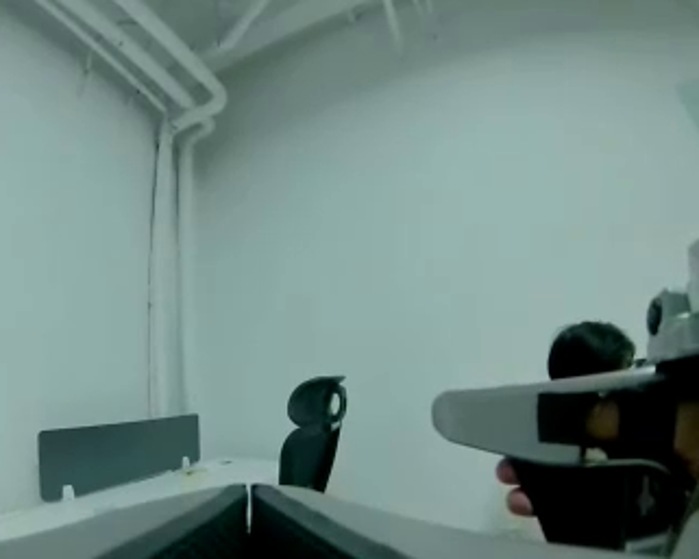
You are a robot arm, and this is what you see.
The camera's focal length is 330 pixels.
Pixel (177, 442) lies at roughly 47 inches from the camera.
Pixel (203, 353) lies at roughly 64 inches from the camera.
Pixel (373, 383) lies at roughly 58 inches from the camera.
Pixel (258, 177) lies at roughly 75 inches from the camera.
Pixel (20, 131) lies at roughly 33 inches from the camera.
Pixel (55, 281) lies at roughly 36 inches from the camera.
